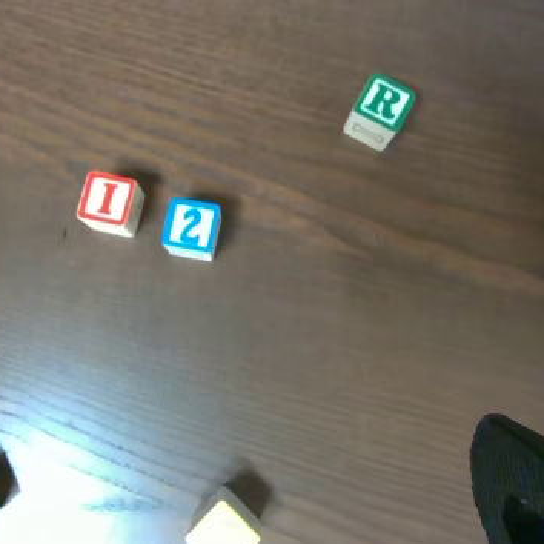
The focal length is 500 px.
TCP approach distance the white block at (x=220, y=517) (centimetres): 11.8
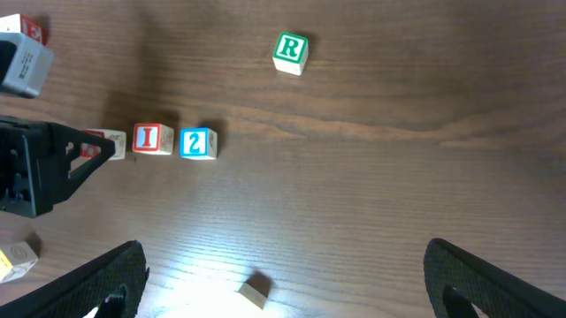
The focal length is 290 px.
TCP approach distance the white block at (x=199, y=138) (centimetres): 20.3
